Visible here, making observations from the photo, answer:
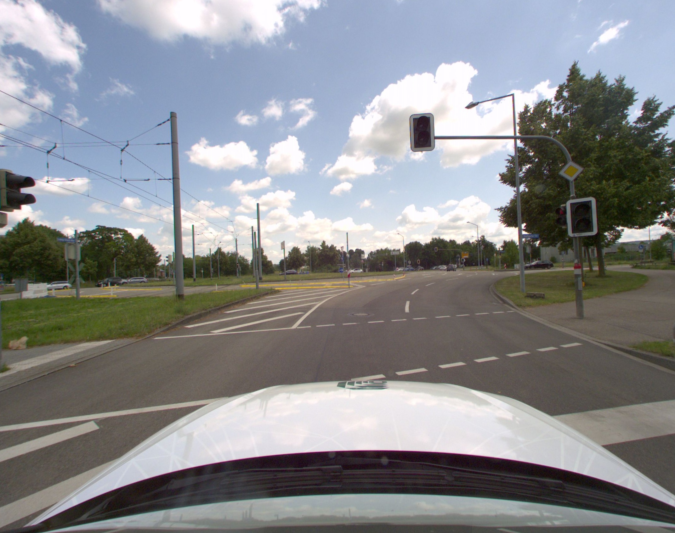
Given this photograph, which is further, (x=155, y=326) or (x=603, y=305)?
(x=603, y=305)

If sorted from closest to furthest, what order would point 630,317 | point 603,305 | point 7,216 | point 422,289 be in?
point 7,216
point 630,317
point 603,305
point 422,289

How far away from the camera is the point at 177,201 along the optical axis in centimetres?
1431

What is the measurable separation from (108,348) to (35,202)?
2.82 meters

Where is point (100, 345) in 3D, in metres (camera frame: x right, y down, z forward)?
(-4.77, 1.58, 6.56)

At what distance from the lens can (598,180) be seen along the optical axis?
14.1m

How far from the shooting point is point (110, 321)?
8.89 meters

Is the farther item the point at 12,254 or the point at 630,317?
the point at 12,254

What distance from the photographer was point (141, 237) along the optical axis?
74.6m

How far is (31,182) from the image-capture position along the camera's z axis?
5.24m

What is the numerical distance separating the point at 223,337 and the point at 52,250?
68.2 meters

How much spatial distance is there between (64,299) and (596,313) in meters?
25.9

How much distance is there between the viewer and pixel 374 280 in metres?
27.6

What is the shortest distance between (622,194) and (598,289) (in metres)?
4.43

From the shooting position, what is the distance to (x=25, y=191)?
5.37m

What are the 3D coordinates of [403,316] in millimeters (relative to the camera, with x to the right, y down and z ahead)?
(1985, 1465, 8955)

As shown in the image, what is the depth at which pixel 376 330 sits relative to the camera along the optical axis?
7.28 metres

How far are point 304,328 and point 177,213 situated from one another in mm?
10129

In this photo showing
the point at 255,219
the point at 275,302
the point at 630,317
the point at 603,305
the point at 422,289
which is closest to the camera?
the point at 630,317

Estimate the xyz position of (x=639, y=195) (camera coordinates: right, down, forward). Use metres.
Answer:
(13.48, -3.11, 12.67)

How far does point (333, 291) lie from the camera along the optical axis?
18.5m

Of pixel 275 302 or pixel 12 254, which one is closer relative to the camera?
pixel 275 302

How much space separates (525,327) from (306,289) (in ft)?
46.9
